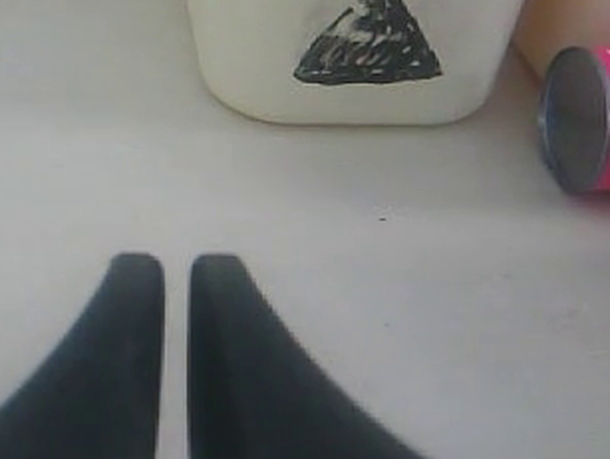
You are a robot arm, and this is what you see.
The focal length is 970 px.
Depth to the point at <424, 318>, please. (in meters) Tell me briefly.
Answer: The point at <424, 318> has a depth from the camera of 0.404 meters.
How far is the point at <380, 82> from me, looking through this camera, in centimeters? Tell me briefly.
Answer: The point at <380, 82> sits 48.8 centimeters from the camera.
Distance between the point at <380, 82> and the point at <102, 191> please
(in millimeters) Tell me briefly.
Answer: The distance from the point at <380, 82> to the point at <102, 191> is 150 millimeters.
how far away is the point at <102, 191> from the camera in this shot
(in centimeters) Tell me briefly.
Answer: The distance between the lens and the point at <102, 191> is 43.8 centimeters.
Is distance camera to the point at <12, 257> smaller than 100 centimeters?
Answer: yes
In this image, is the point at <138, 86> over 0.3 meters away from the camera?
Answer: yes
